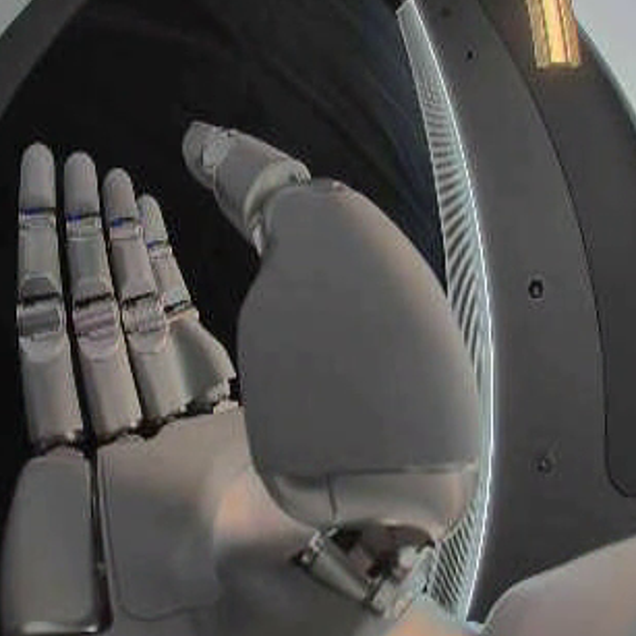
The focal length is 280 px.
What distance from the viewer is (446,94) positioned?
1835 millimetres

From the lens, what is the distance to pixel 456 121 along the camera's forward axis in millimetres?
1777

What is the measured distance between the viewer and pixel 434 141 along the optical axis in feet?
5.613

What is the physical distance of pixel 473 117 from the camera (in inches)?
65.51

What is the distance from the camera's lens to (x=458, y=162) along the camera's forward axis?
5.757 feet

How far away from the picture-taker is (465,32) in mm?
1617
